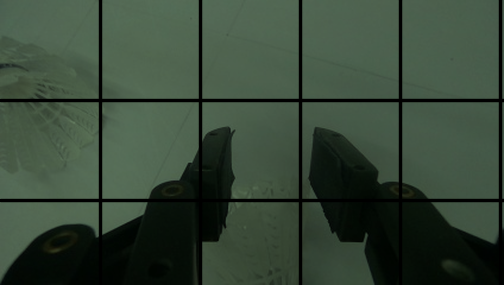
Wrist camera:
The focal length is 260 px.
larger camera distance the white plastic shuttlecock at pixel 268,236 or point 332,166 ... white plastic shuttlecock at pixel 268,236
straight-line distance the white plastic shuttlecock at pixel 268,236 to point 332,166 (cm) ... 6.3
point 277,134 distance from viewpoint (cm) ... 15.7
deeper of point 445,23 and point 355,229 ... point 445,23
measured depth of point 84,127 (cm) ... 17.6
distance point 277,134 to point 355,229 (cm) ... 8.8
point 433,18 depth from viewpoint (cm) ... 16.6
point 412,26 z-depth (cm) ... 16.6
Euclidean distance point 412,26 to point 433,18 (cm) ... 1.5
